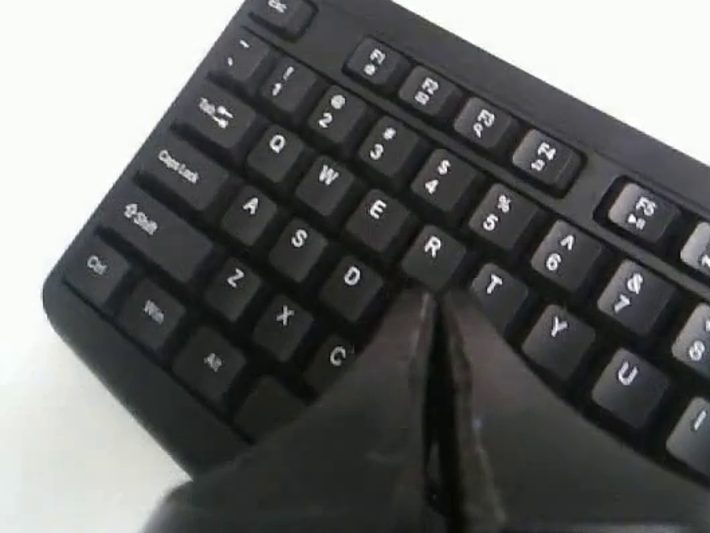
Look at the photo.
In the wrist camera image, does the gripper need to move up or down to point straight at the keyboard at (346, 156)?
up

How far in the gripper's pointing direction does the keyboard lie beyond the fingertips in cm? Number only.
8.1

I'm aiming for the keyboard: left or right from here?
left

